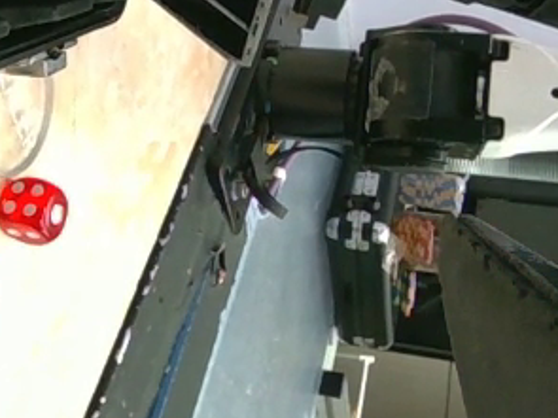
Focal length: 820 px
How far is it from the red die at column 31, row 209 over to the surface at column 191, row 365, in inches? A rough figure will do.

9in

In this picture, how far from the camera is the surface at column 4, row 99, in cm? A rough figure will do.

26cm

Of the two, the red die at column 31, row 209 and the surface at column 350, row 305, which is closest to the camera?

the red die at column 31, row 209

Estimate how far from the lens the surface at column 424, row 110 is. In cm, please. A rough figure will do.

48cm

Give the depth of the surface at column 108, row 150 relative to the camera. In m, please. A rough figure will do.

0.35m

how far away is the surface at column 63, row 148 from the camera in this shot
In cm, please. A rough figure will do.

30cm

